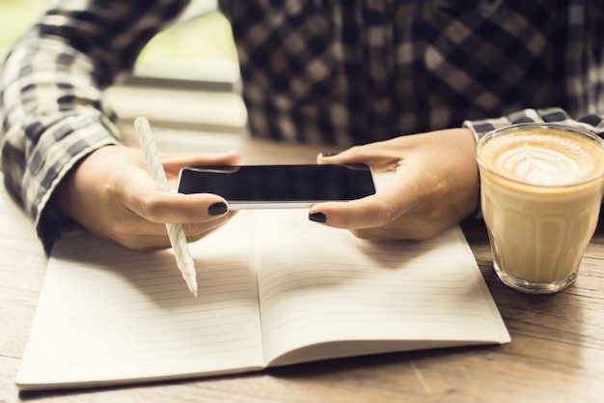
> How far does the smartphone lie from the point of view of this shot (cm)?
Around 63.8 cm.
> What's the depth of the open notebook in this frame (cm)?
Around 60.9 cm.
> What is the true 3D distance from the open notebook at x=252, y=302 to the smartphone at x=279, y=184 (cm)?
Around 8.5 cm.
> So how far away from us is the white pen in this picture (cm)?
Around 62.1 cm.
